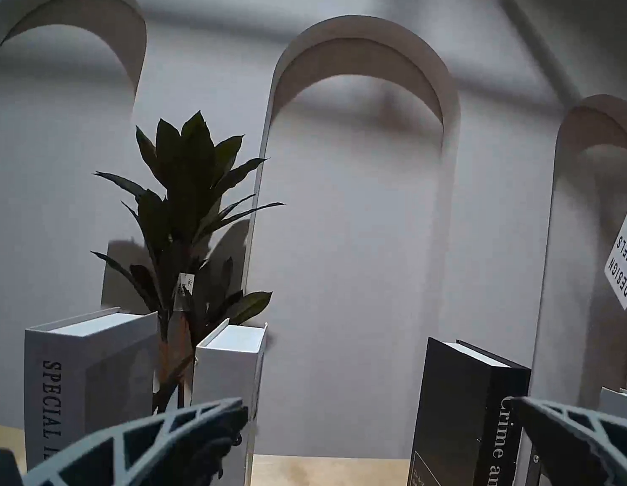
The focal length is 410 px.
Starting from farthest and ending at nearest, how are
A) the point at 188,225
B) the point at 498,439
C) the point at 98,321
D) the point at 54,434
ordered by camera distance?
the point at 188,225, the point at 98,321, the point at 498,439, the point at 54,434

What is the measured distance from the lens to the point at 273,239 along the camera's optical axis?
1.797m

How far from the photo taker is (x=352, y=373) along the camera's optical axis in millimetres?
1771

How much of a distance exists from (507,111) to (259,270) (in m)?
1.304

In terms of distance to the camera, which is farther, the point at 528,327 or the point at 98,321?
the point at 528,327

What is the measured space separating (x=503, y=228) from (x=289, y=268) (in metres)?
0.952

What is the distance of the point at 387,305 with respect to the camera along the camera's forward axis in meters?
1.810

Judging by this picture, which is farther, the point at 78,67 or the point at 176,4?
the point at 78,67

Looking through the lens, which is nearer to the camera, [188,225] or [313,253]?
[188,225]

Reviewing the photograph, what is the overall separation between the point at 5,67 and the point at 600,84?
277.2cm

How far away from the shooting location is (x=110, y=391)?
0.302 metres

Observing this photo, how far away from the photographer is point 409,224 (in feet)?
6.068

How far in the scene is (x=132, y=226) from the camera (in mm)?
1574

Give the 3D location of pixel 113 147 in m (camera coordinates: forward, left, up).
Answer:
(1.749, 0.823, 0.392)

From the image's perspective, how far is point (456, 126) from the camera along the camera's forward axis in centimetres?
174.2

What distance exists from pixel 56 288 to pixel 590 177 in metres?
2.587

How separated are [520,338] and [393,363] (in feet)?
1.916

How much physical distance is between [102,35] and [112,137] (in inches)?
18.61

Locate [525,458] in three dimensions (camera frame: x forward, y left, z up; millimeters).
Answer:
(1739, -1018, -1055)

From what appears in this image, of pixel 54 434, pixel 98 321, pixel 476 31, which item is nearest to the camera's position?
pixel 54 434

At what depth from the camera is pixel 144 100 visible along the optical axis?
1594 mm

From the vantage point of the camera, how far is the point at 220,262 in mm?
1567

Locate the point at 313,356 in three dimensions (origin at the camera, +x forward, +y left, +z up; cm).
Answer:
(176.6, 1.7, -48.8)
